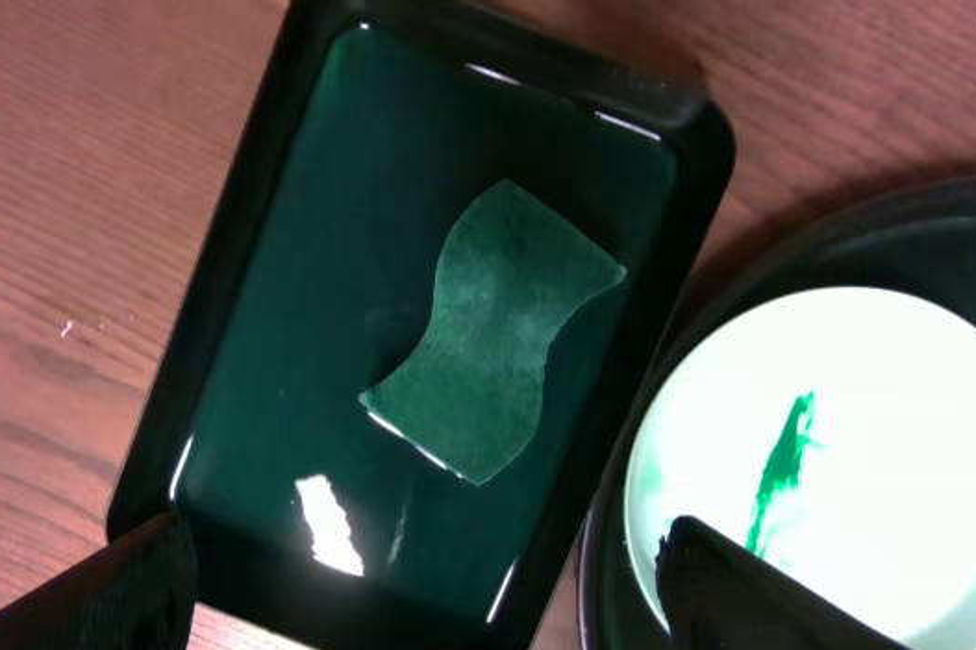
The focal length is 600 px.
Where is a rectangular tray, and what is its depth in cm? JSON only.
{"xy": [426, 102], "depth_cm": 27.5}
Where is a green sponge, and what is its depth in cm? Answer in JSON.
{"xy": [525, 269], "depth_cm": 25.1}
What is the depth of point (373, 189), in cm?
27.8
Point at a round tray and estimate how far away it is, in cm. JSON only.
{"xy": [925, 243], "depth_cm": 27.3}
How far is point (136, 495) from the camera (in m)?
0.262
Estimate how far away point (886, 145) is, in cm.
27.4
